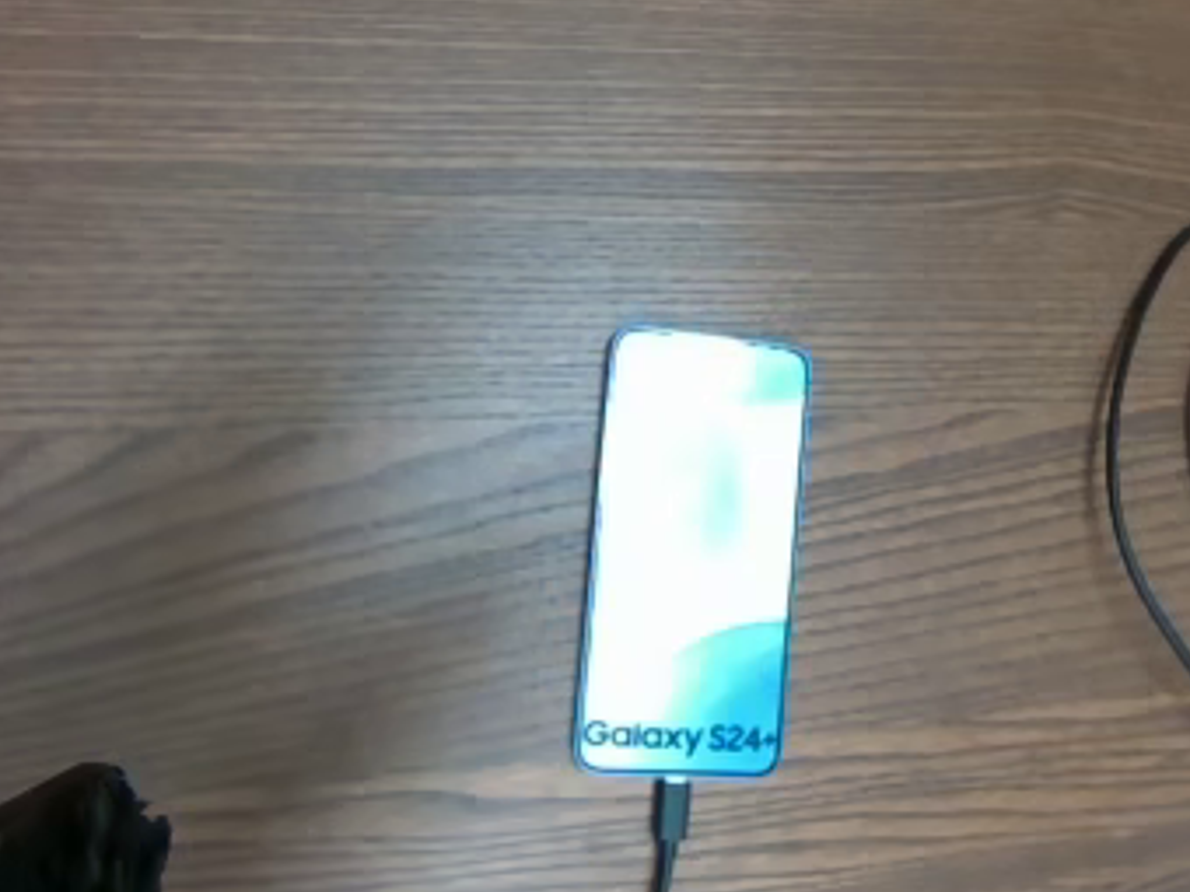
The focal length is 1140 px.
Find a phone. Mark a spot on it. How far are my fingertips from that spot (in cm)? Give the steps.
Where the fingertips would meet: pixel (691, 830), depth ≈ 9.5 cm
Phone: pixel (705, 432), depth ≈ 41.6 cm
Ahead = object depth − fingertip depth = 41.6 − 9.5 = 32.1 cm
Right of the fingertips ≈ 0.2 cm
Down from the fingertips ≈ -3.2 cm
Straight-line distance = √(ahead² + right² + down²) = √(32.1² + 0.2² + (-3.2)²) = 32.3 cm
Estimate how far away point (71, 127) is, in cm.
37.4
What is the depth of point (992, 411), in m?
0.458
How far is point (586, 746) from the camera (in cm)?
39.8
